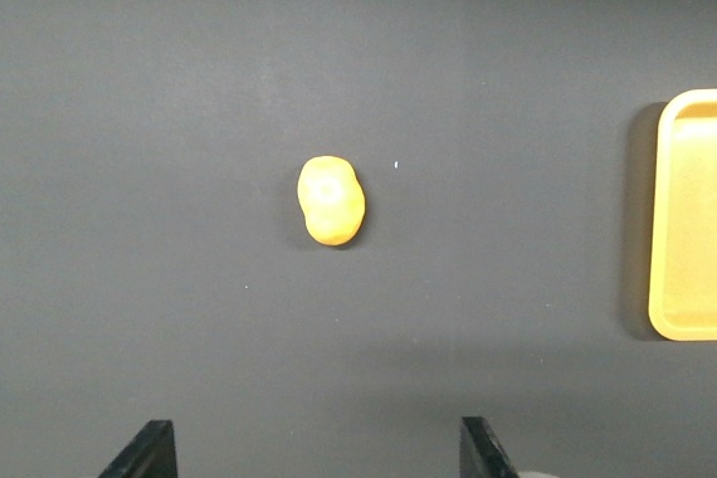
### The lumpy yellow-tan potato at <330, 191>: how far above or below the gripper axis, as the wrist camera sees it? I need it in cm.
10.8 cm up

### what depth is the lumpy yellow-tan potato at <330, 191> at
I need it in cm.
49.3 cm

